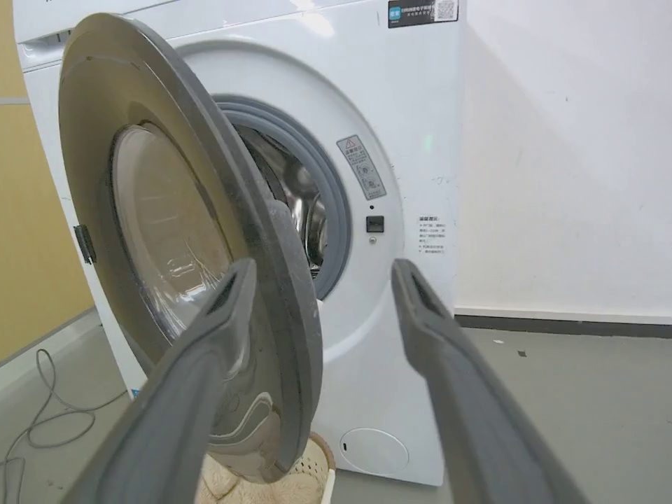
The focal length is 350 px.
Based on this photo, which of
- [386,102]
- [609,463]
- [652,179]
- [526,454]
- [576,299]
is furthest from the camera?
[576,299]

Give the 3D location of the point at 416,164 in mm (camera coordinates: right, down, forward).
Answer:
(89, -98, 390)

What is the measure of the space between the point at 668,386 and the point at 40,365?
5.524 ft

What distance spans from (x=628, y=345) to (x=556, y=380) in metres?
0.265

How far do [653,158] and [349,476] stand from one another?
3.086ft

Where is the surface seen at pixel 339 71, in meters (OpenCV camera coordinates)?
(0.003, -0.199, 0.375)

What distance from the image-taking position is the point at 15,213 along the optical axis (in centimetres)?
92.0

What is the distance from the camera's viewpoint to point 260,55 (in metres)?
0.401

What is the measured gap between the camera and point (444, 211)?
0.402m

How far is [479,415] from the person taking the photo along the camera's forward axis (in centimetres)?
6.4

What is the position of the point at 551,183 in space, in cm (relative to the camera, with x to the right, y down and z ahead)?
(51.2, -16.5, 83.7)

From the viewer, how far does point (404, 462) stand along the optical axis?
57.3 cm

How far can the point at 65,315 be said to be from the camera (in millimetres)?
1080

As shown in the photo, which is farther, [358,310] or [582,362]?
[582,362]

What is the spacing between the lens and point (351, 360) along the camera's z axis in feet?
1.684

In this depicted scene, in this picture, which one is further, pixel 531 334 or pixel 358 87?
pixel 531 334

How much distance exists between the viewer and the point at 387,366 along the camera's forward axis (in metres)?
0.504

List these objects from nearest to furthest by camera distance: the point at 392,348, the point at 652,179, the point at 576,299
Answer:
1. the point at 392,348
2. the point at 652,179
3. the point at 576,299

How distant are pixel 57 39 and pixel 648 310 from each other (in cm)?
136.3

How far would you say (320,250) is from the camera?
1.638 ft

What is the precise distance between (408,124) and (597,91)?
2.136 feet

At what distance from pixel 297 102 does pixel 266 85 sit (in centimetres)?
4.4

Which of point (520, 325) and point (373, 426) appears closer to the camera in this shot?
point (373, 426)
